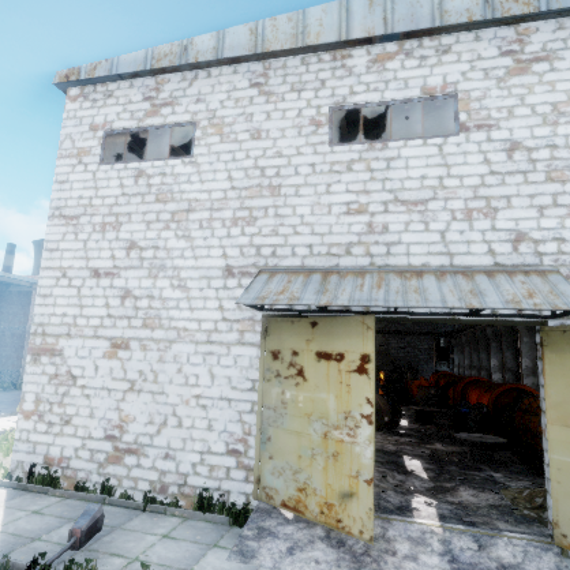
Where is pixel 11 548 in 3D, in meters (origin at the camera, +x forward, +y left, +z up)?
(7.32, 4.66, -4.46)

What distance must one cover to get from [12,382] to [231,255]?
31.9 m

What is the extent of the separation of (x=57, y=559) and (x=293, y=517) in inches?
167

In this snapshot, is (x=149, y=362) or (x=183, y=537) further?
(x=149, y=362)

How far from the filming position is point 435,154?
9813mm

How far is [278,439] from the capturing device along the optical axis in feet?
30.5

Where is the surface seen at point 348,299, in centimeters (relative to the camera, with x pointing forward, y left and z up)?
(830, -116, -25)

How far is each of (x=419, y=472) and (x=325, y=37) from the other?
1210 centimetres

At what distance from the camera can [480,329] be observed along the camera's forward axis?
42716 millimetres

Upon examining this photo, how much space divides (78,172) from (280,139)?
589cm

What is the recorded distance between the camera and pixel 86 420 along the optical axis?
10650 millimetres

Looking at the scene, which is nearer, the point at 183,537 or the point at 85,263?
the point at 183,537

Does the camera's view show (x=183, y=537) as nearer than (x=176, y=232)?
Yes

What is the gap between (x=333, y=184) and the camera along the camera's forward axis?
1023 centimetres

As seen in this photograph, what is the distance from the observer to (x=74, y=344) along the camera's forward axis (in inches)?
436

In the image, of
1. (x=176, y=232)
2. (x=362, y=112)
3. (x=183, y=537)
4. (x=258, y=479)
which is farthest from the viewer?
(x=362, y=112)

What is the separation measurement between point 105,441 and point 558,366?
32.3 ft

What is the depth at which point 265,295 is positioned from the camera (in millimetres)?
8792

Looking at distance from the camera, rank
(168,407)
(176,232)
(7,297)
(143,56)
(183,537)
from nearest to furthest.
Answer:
(183,537)
(168,407)
(176,232)
(143,56)
(7,297)

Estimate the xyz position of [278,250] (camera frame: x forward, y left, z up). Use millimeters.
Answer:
(10264, 175, 840)

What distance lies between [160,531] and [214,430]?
7.25 ft

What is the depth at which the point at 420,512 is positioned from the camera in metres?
9.46

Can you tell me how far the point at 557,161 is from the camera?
30.3ft
